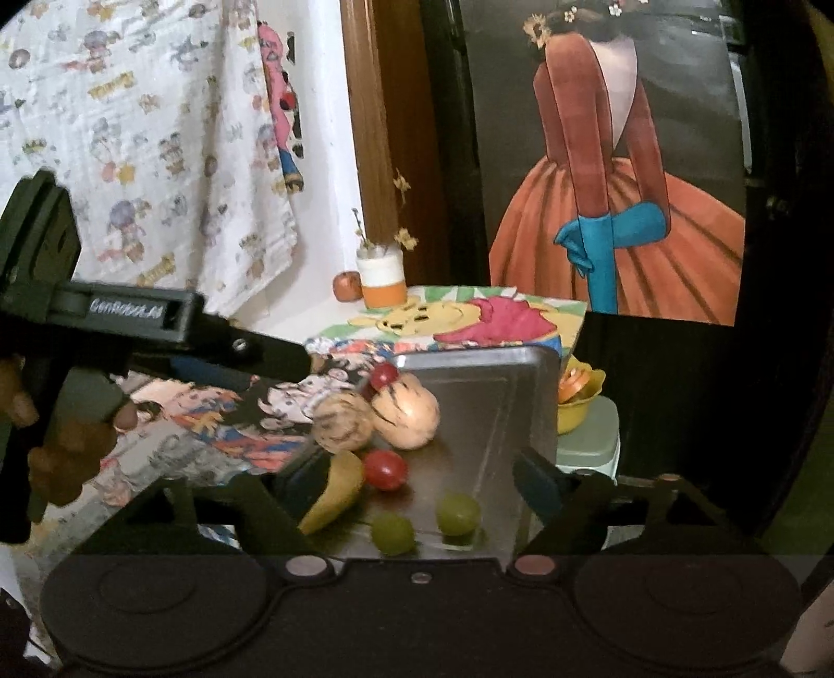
length (the jar) (inches): 4.3
farthest of the jar and the metal tray: jar
the jar grasp width (inches): 3.0
